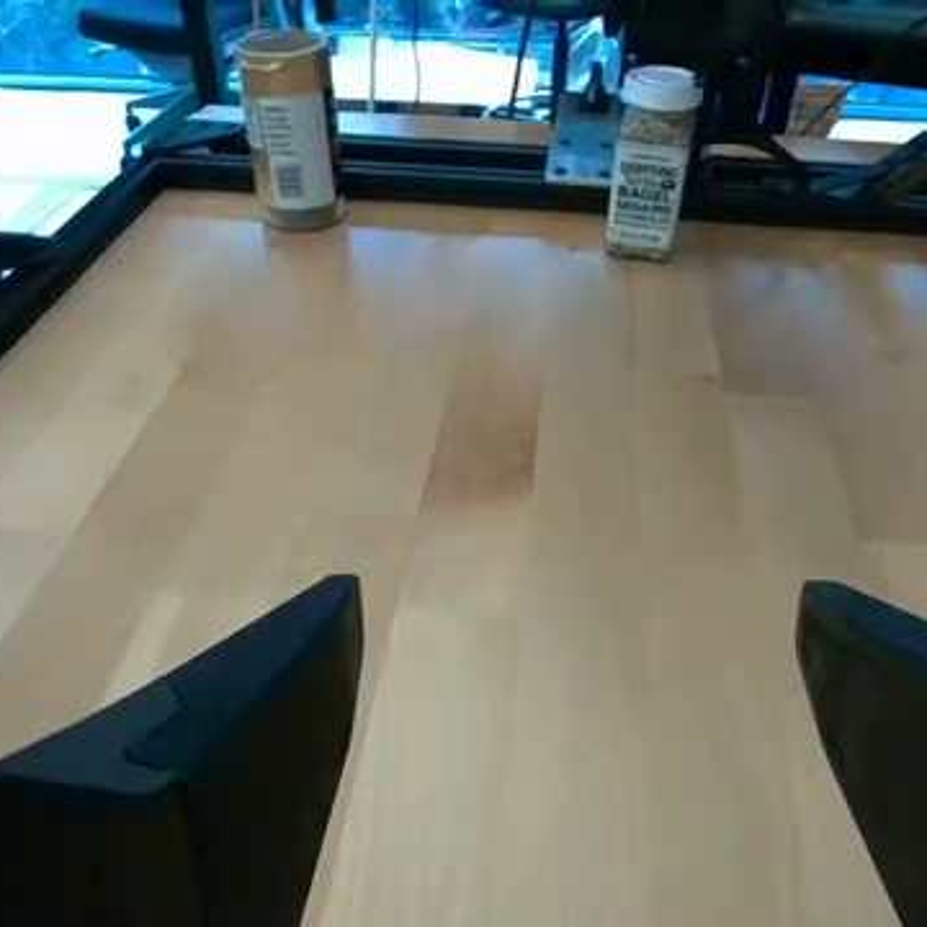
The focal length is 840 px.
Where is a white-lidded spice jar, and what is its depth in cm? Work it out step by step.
Location: (663, 93)
Opposite edges: (642, 256), (665, 64)
Apparent size = sqrt((665 - 642)^2 + (256 - 64)^2) = 193 px
True size: about 11.1 cm
Distance = focal length * true size / apparent size = 840 * 11.1 / 193 = 48.3 cm
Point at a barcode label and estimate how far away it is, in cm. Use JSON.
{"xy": [289, 178], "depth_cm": 53.0}
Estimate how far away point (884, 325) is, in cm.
48.1
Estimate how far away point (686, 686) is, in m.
0.30
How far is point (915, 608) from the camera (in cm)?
32.5
